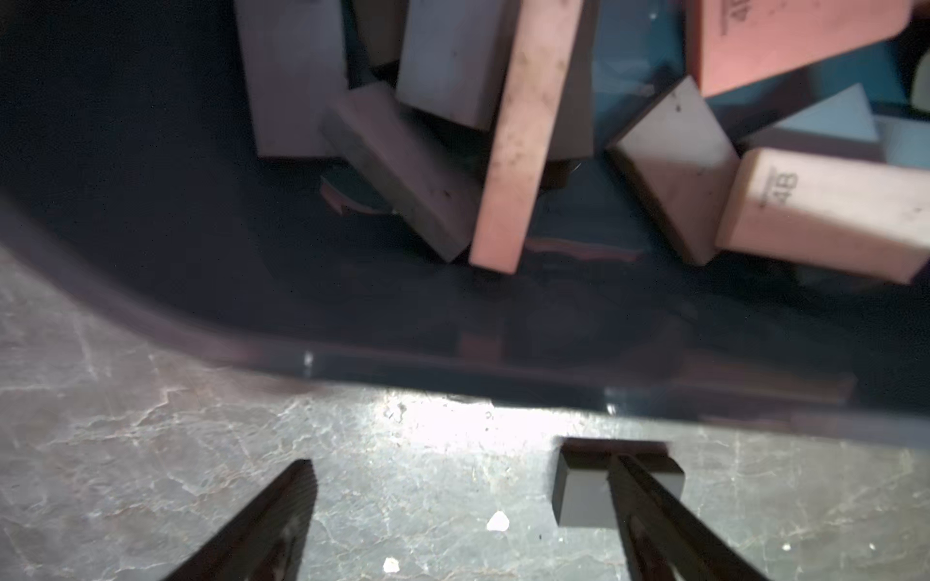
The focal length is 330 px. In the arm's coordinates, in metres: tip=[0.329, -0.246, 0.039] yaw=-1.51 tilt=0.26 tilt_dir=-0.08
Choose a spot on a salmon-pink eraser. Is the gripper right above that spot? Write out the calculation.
Salmon-pink eraser: at (751, 39)
Going straight down, the gripper lands at: (459, 416)
Gap right in the image ≈ 0.075 m
Gap up in the image ≈ 0.110 m
Image right, in the arm's axes = (cos(yaw), sin(yaw)) = (cos(-1.51), sin(-1.51)) = (0.061, -0.998)
Image up, in the arm's axes = (-sin(yaw), cos(yaw)) = (0.998, 0.061)
Move = gap right × image right + gap up × image up = 0.075 × (0.061, -0.998) + 0.110 × (0.998, 0.061) = (0.114, -0.068) m
Target = tip + move = (0.329, -0.246) + (0.114, -0.068) = (0.443, -0.314) m
Distance to move = √(0.114² + (-0.068)²) = 0.133 m
Lined up (within 0.02 m)? 0.133 ≥ 0.02, so no
